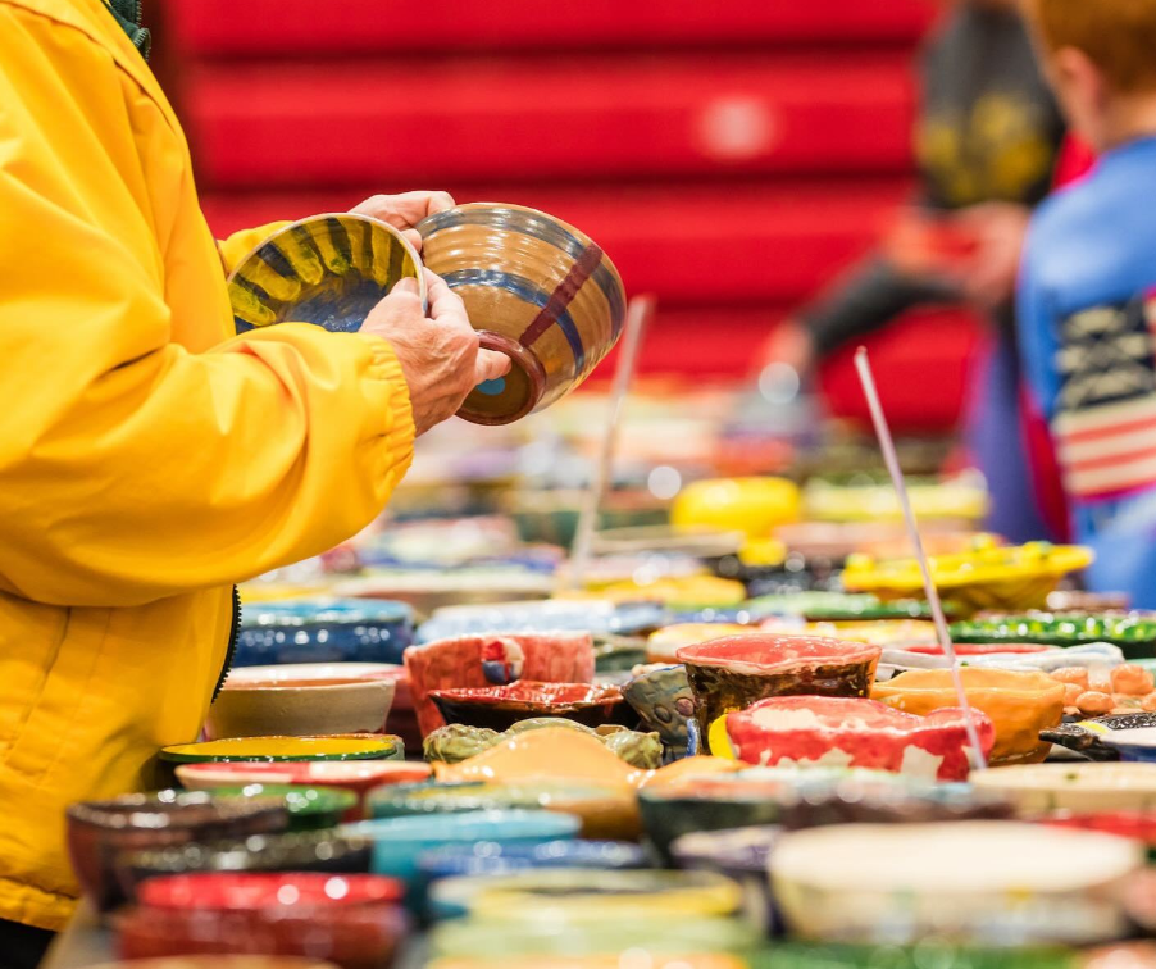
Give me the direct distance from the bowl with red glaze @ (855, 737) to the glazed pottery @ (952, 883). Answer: 1 foot
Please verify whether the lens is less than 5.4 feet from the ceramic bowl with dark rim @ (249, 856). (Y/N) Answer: Y
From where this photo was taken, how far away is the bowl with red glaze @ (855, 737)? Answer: 5 feet
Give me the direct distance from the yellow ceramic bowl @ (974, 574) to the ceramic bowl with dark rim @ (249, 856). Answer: 3 feet
